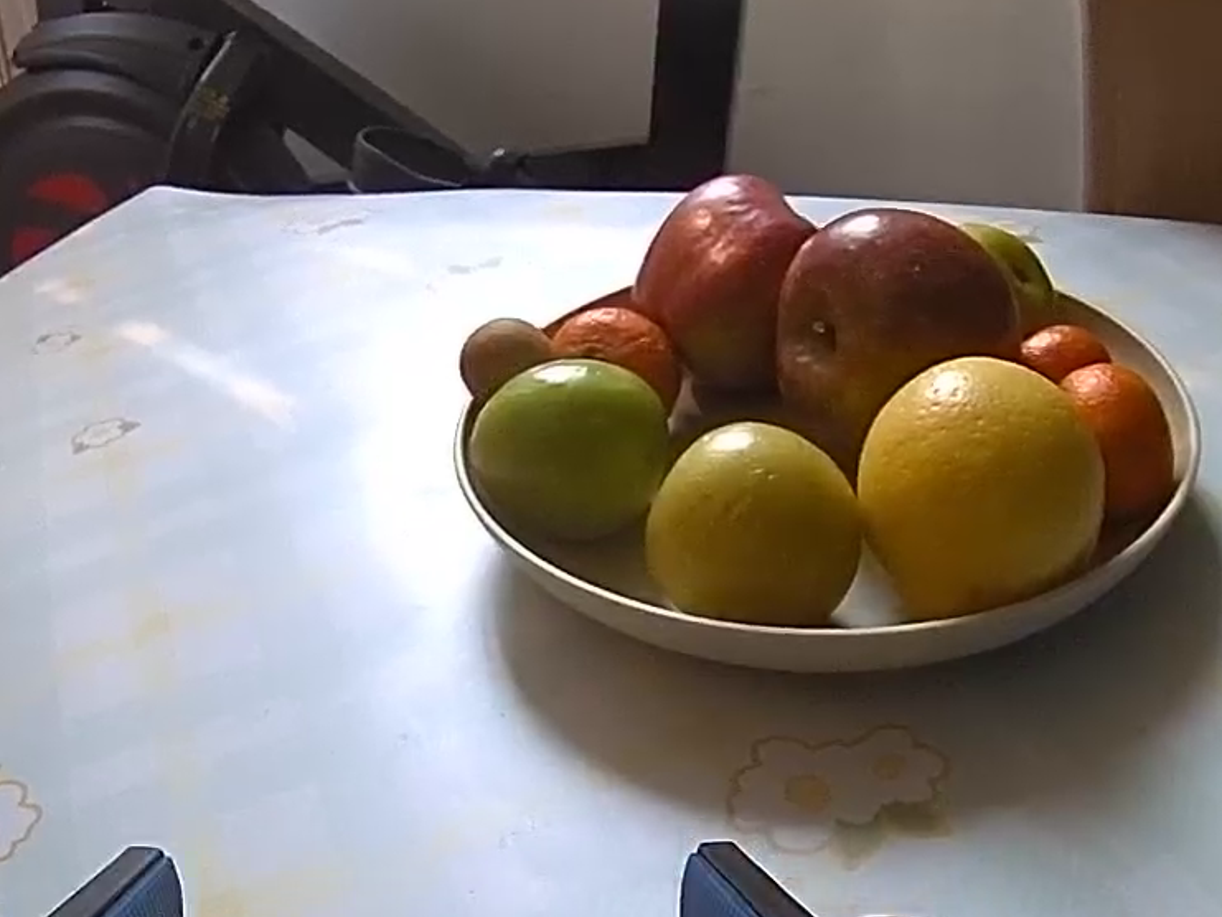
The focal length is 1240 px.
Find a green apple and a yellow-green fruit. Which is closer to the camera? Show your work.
Green apple: at (571, 449), depth ~ 29.4 cm
Yellow-green fruit: at (752, 523), depth ~ 25.0 cm
Compare the depths: 25.0 < 29.4
Closer: yellow-green fruit
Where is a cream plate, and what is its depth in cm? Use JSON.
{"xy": [818, 639], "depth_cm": 23.5}
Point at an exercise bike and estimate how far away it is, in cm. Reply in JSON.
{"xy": [703, 4], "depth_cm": 79.1}
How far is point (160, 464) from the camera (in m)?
0.410
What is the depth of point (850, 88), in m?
1.040
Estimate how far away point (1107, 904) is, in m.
0.197
